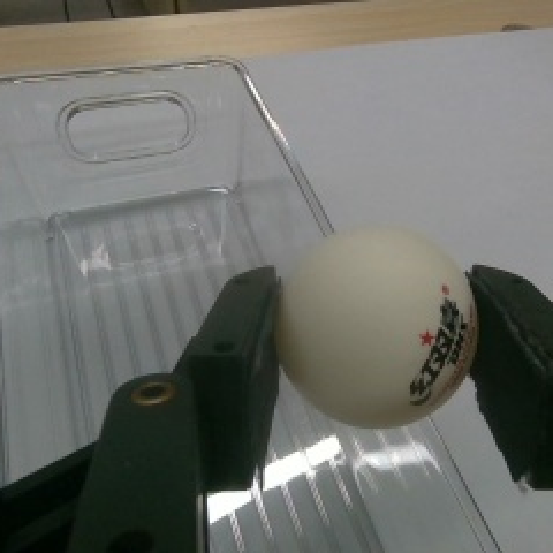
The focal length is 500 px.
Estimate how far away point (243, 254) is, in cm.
24.5
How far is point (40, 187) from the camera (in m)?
0.226
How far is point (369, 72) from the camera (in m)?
0.352
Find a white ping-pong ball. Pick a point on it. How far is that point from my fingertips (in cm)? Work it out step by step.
Where the fingertips would meet: at (367, 310), depth: about 11.4 cm
White ping-pong ball: at (376, 314), depth: about 7.1 cm
Ahead = object depth - fingertip depth = 7.1 - 11.4 = -4.3 cm
Right of the fingertips: about -0.2 cm
Down from the fingertips: about -0.2 cm
Straight-line distance = sqrt(ahead^2 + right^2 + down^2) = sqrt((-4.3)^2 + (-0.2)^2 + (-0.2)^2) = 4.3 cm
